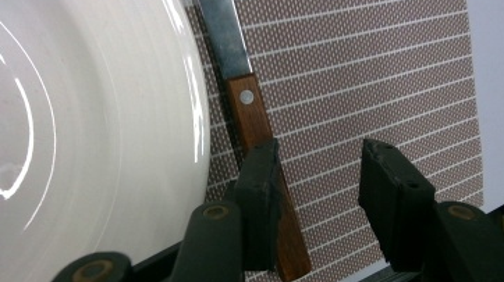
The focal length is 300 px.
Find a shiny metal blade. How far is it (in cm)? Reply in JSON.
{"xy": [233, 38], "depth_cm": 13.0}
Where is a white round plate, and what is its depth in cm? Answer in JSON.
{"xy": [105, 114], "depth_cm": 9.6}
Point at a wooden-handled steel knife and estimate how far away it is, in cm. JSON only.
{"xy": [244, 114], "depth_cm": 12.7}
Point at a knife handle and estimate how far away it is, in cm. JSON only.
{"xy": [294, 263], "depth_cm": 14.3}
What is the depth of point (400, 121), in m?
0.169
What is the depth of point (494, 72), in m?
0.192
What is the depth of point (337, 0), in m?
0.146
